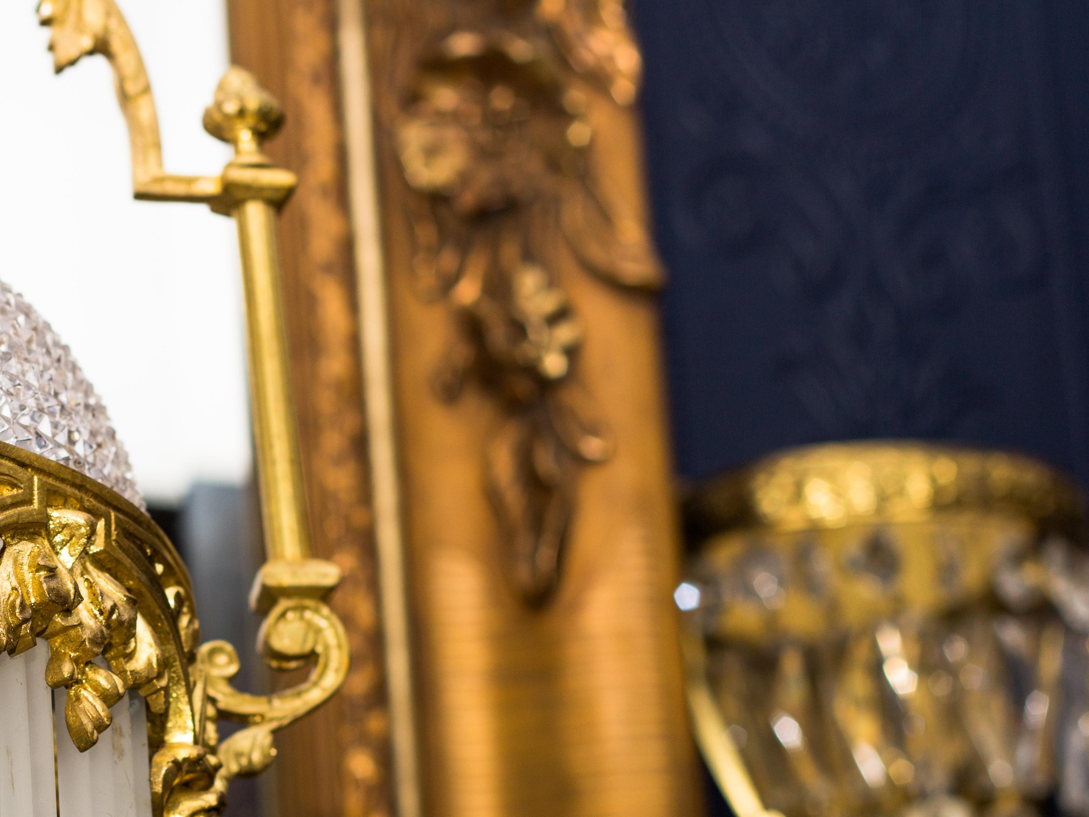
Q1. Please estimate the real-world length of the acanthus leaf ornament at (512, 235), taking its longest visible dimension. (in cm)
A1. approximately 21.8 cm

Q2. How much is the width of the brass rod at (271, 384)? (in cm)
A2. approximately 1.1 cm

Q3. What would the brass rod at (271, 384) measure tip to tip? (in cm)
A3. approximately 11.0 cm

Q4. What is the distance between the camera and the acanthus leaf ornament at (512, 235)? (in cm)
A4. approximately 108.1 cm

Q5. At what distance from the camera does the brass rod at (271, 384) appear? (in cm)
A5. approximately 87.8 cm

